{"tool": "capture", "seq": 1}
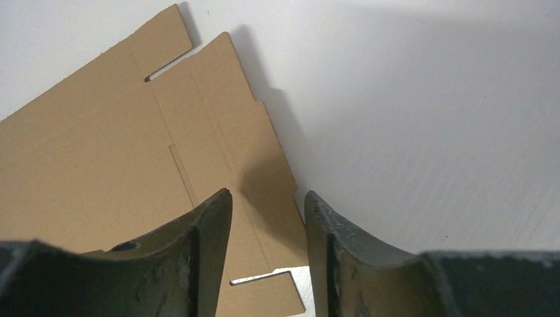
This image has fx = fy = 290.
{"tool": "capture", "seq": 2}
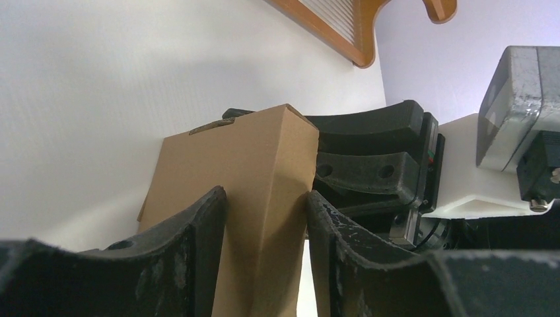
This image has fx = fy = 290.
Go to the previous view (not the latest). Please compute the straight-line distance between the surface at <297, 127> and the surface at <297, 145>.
0.9 cm
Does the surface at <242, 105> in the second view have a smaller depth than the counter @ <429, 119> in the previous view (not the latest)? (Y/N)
N
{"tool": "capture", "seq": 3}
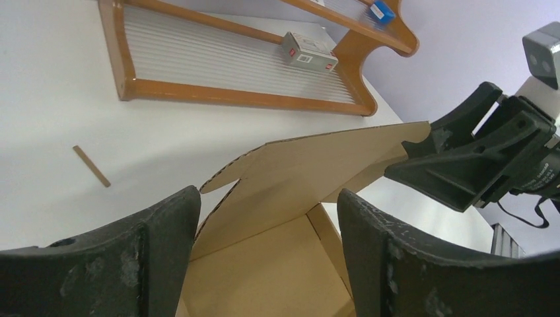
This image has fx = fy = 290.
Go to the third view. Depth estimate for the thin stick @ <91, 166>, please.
26.1 cm
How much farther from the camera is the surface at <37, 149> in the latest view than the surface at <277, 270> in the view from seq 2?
11.6 cm
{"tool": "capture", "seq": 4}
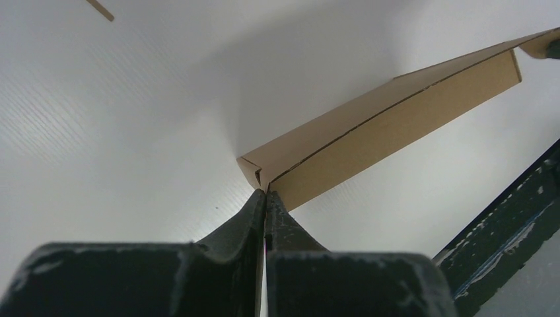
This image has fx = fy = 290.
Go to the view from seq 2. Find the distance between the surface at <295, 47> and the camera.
38.4 cm
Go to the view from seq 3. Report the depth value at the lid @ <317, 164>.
19.6 cm
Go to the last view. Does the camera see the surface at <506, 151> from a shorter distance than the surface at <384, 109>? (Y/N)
N
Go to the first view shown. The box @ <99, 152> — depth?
19.2 cm
